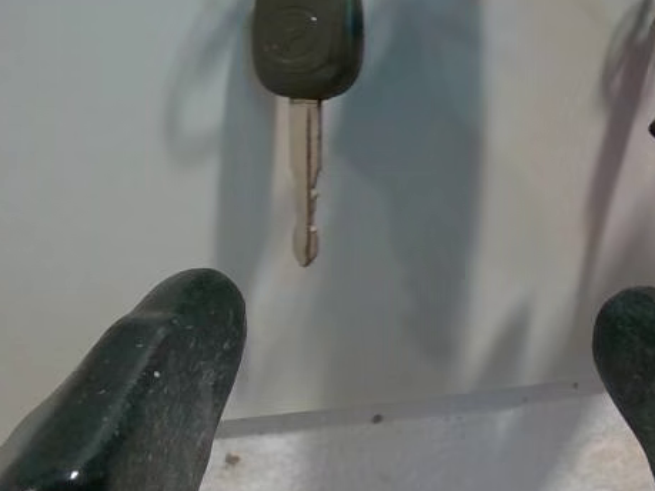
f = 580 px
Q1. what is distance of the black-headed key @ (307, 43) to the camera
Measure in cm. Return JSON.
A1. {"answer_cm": 14.6}

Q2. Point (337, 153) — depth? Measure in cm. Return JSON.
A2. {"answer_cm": 16.6}

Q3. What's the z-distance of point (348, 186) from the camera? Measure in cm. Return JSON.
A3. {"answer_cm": 17.0}

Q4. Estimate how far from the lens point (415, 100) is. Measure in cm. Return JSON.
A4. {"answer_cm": 16.6}

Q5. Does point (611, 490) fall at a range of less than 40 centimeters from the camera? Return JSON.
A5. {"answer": true}

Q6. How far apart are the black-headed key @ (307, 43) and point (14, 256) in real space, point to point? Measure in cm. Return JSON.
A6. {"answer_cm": 9.4}

